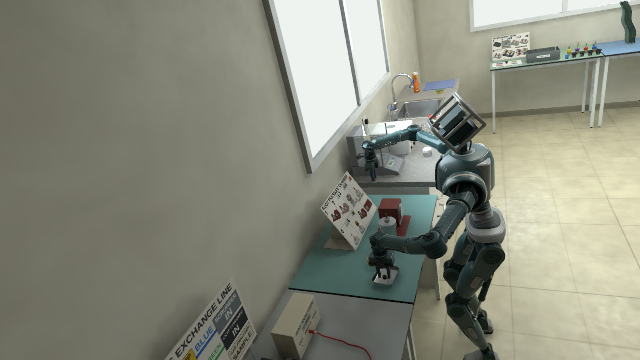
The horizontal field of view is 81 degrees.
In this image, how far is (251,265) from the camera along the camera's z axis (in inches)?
64.67

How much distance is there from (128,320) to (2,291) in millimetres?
348

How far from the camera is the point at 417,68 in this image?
5322 millimetres

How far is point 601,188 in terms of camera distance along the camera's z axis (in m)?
3.429

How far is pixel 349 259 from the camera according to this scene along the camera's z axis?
6.483 ft

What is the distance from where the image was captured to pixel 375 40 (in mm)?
3413

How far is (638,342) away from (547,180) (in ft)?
6.225

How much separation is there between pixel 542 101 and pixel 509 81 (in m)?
0.512

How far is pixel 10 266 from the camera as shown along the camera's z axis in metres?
0.828

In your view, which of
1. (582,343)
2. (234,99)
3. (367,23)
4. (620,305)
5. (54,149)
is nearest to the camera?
(54,149)

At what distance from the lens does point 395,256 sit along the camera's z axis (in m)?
1.918

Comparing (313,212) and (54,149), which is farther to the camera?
(313,212)

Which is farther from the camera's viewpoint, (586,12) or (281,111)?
(586,12)

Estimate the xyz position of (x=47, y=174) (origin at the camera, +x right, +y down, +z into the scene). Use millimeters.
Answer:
(-647, -13, 899)

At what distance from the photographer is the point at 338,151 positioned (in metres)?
2.579

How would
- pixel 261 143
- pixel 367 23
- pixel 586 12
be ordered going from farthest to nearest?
pixel 586 12
pixel 367 23
pixel 261 143

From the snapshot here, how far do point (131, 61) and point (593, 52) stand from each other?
16.147 ft

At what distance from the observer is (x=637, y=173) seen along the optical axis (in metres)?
3.510

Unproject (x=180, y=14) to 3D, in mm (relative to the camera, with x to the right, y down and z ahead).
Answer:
(-476, -564, 1291)

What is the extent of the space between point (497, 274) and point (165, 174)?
8.203 ft

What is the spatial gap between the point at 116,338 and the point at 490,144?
459.9 centimetres

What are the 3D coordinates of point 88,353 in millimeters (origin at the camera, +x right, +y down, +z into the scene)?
(-601, 450, 983)

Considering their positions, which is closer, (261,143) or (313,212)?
(261,143)
